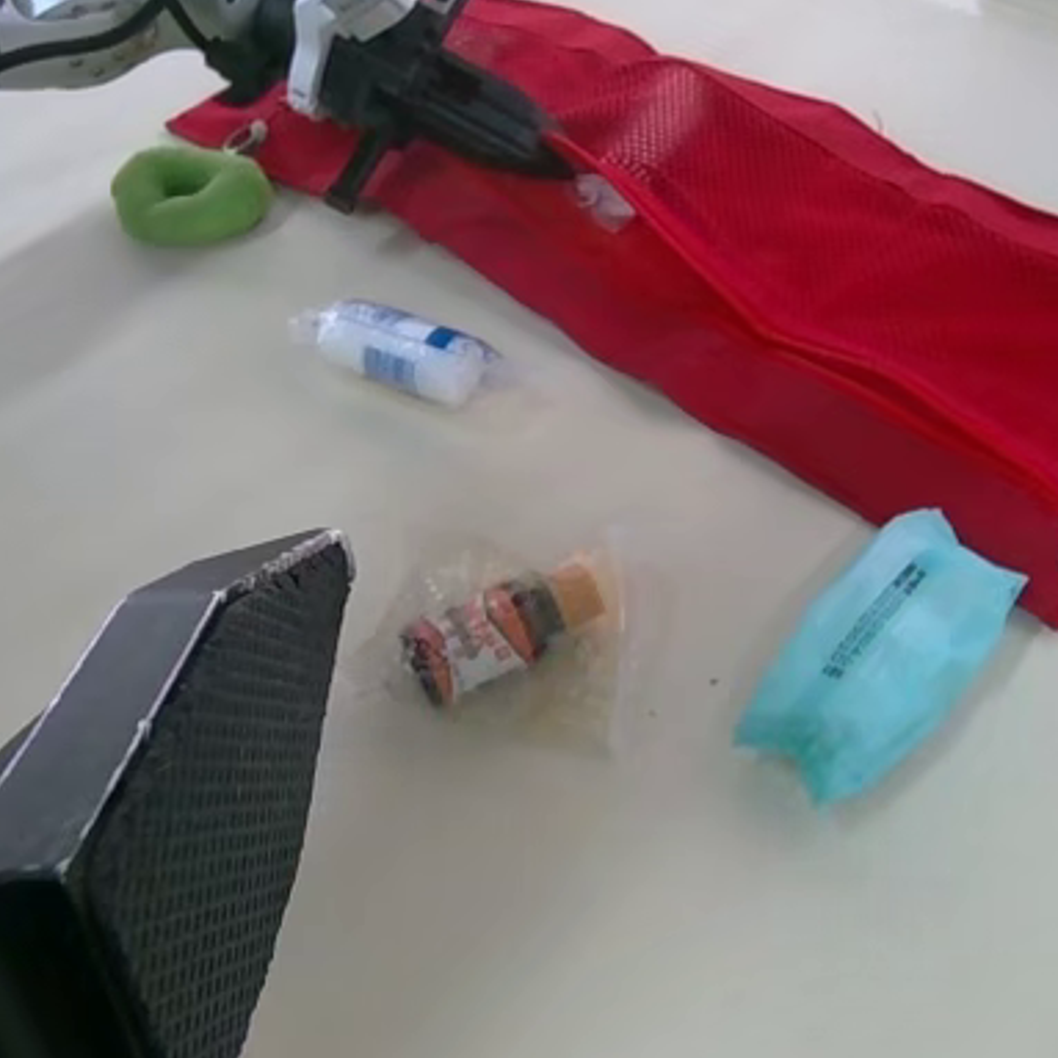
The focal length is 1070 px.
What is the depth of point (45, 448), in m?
0.415
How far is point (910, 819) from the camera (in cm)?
29.2
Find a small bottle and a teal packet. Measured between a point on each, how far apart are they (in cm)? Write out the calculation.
Small bottle: at (490, 636), depth ≈ 33.7 cm
Teal packet: at (888, 645), depth ≈ 30.6 cm
Offset in the image plane ≈ 11.7 cm
Depth offset = 33.7 − 30.6 = 3.1 cm
Straight-line distance = √(offset in the image plane² + depth offset²) = √(11.7² + 3.1²) = 12.1 cm
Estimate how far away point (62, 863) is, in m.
0.056
